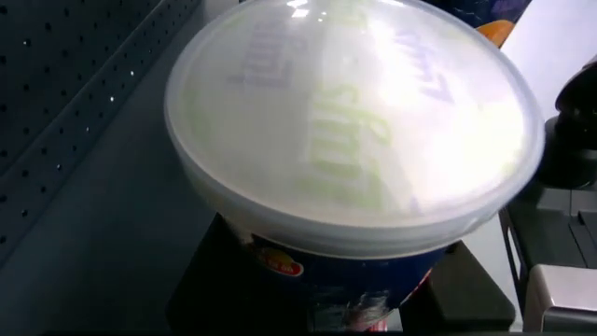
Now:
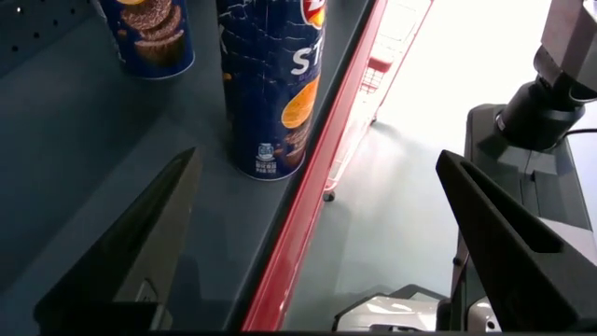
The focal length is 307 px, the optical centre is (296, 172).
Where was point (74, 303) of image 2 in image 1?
on the gripper
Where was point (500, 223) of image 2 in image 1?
on the gripper
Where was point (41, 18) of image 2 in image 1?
[26, 193]
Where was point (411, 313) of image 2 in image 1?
out of view
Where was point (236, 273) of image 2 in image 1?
out of view
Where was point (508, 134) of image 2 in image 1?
[541, 176]
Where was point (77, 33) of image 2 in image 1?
[68, 190]
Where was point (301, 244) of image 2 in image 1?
out of view
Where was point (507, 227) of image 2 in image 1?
on the gripper
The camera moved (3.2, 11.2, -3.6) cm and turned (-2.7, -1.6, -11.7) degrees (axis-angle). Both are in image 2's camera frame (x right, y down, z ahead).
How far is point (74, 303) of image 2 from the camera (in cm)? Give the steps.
In image 1: it moves with the camera, so can't triangulate
Depth by eye: about 6.4 cm
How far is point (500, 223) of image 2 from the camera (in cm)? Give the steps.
In image 1: it moves with the camera, so can't triangulate
Depth by eye: about 8.8 cm
